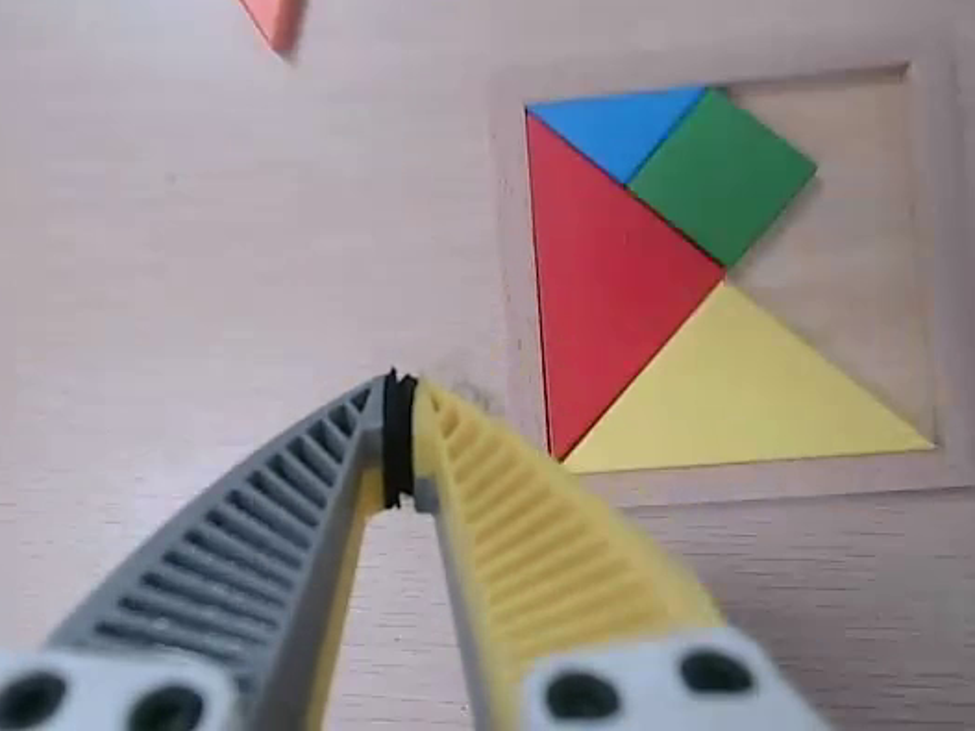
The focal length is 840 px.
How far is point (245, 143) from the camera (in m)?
0.248
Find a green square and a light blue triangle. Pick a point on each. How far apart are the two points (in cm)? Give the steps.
Green square: at (722, 174), depth: about 22.7 cm
Light blue triangle: at (618, 128), depth: about 23.3 cm
Gap in the image plane: about 3.0 cm
Depth gap = 23.3 - 22.7 = 0.6 cm
Distance = sqrt(gap in the image plane^2 + depth gap^2) = sqrt(3.0^2 + 0.6^2) = 3.1 cm
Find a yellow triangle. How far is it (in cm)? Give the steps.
Location: (739, 391)
Edge pixels: (739, 290), (750, 461)
Apparent span = sqrt((750 - 739)^2 + (461 - 290)^2) = 171 px
Real span: about 4.6 cm
Distance from the camera = focal length * real span / apparent span = 840 * 4.6 / 171 = 22.6 cm
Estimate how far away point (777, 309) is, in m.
0.229
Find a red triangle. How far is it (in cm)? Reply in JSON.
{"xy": [615, 284], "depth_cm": 23.0}
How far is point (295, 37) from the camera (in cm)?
24.8
